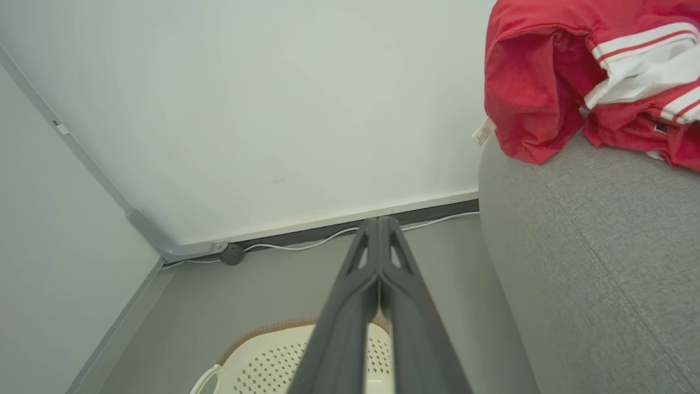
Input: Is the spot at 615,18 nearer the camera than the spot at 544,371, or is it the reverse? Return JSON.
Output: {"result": "spot at 615,18"}
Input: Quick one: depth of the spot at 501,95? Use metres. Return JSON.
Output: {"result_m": 0.286}
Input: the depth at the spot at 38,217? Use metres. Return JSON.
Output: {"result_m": 0.602}
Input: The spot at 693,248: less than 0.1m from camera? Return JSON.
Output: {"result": false}
